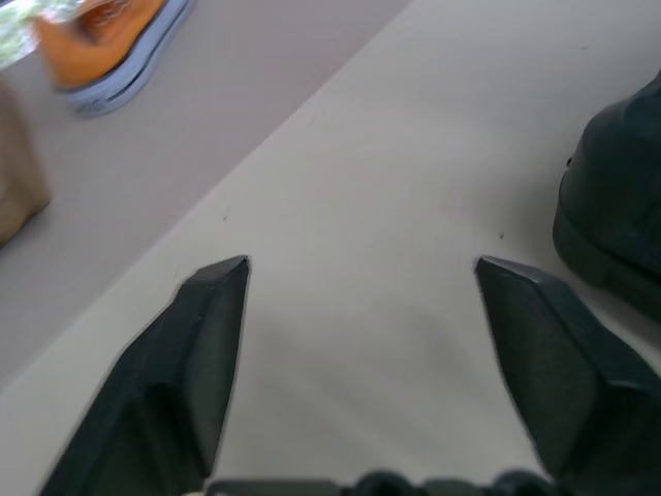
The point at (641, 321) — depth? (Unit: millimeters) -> 126 millimeters.
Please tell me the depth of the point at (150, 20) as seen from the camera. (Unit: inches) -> 12.2 inches.
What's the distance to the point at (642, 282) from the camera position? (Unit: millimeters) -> 124 millimeters.
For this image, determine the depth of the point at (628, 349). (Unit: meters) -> 0.063 meters.
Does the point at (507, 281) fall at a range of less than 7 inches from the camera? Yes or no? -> Yes.
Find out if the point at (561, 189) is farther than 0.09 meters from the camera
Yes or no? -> Yes.
